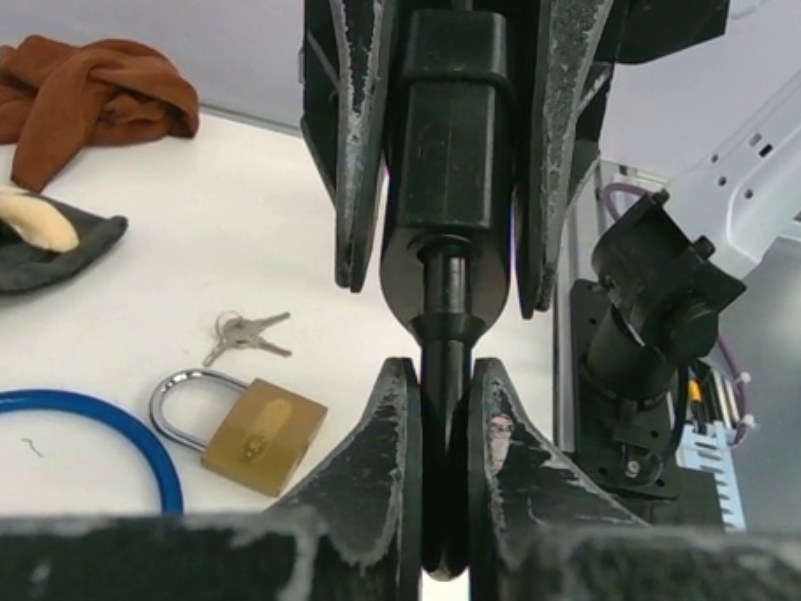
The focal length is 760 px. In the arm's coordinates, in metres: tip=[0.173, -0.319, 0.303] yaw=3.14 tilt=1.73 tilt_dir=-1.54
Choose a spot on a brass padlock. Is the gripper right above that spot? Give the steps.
Brass padlock: at (254, 452)
Going straight down, the gripper lands at: (450, 373)
Offset right in the image ~ -0.066 m
Offset up in the image ~ 0.167 m, ignoring height (the point only appears below the landing spot because of the viewpoint)
Image right, in the arm's axes = (cos(yaw), sin(yaw)) = (cos(3.14), sin(3.14)) = (-1.000, 0.002)
Image up, in the arm's axes = (-sin(yaw), cos(yaw)) = (-0.002, -1.000)
Move = offset right * image right + offset up * image up = -0.066 * (-1.000, 0.002) + 0.167 * (-0.002, -1.000) = (0.066, -0.167) m
New position = tip + move = (0.173, -0.319) + (0.066, -0.167) = (0.239, -0.486) m
Length of the move = sqrt(0.066**2 + (-0.167)**2) = 0.180 m
Lined up (within 0.02 m)? 0.180 >= 0.02, so no
